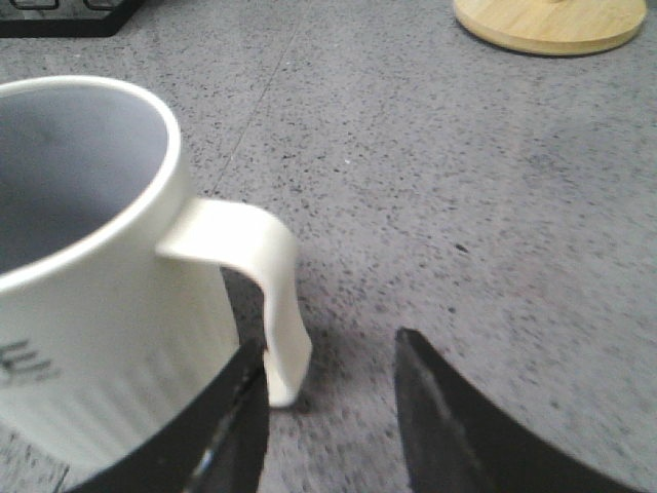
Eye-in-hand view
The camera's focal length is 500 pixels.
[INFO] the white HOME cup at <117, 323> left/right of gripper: Left.
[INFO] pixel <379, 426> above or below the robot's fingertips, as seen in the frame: Below.
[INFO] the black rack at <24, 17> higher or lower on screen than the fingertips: Higher.
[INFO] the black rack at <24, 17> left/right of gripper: Left.
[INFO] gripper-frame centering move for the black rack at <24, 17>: Left 233 mm, then up 91 mm.
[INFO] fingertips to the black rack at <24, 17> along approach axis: 328 mm.
